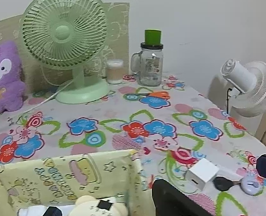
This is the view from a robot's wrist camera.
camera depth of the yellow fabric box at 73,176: 21.7 cm
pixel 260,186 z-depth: 27.6 cm
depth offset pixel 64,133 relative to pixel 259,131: -84.9 cm
